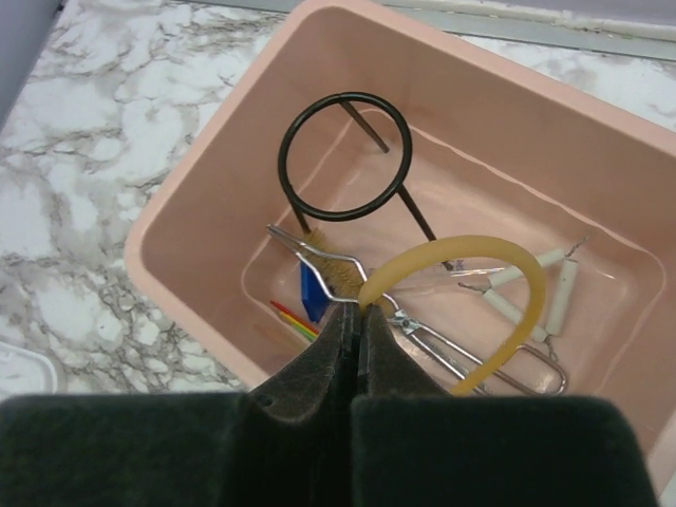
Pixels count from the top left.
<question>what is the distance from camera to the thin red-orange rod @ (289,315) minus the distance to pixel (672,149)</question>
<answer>14.2cm</answer>
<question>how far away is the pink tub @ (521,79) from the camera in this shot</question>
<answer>22.6cm</answer>
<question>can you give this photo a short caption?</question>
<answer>gripper holding rubber tubing over lab tools</answer>
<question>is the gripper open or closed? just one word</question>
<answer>closed</answer>
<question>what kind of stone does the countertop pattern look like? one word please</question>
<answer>marble</answer>
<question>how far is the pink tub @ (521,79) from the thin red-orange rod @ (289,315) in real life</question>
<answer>21.6cm</answer>
